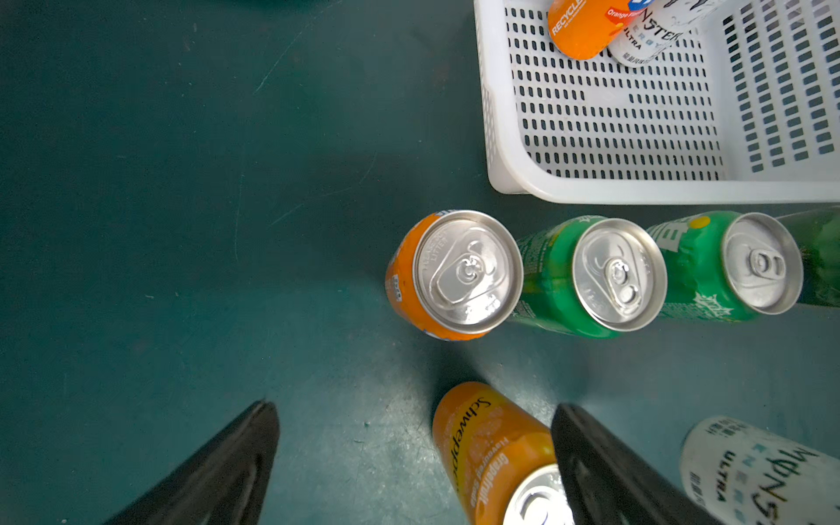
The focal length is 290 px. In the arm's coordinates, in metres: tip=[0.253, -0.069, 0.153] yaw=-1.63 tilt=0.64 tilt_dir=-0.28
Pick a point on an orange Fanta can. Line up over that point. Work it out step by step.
Orange Fanta can: pixel (584, 22)
Going straight down, the gripper lands at: (386, 351)
Offset right in the image ≈ 0.167 m
Offset up in the image ≈ 0.263 m
Image right, in the arm's axes = (cos(yaw), sin(yaw)) = (cos(-1.63), sin(-1.63)) = (-0.059, -0.998)
Image up, in the arm's axes = (-sin(yaw), cos(yaw)) = (0.998, -0.059)
Move = offset right × image right + offset up × image up = 0.167 × (-0.059, -0.998) + 0.263 × (0.998, -0.059) = (0.253, -0.182) m
Target = tip + move = (0.253, -0.069) + (0.253, -0.182) = (0.506, -0.251) m
Distance to move = √(0.253² + (-0.182)²) = 0.312 m
Lined up already (within 0.02 m)? 0.312 ≥ 0.02, so no
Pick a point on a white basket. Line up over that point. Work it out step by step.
White basket: pixel (715, 124)
Going straight down, the gripper lands at: (386, 351)
Offset right in the image ≈ 0.343 m
Offset up in the image ≈ 0.210 m
Image right, in the arm's axes = (cos(yaw), sin(yaw)) = (cos(-1.63), sin(-1.63)) = (-0.059, -0.998)
Image up, in the arm's axes = (-sin(yaw), cos(yaw)) = (0.998, -0.059)
Move = offset right × image right + offset up × image up = 0.343 × (-0.059, -0.998) + 0.210 × (0.998, -0.059) = (0.189, -0.355) m
Target = tip + move = (0.253, -0.069) + (0.189, -0.355) = (0.442, -0.424) m
Distance to move = √(0.189² + (-0.355)²) = 0.402 m
Lined up already (within 0.02 m)? 0.402 ≥ 0.02, so no
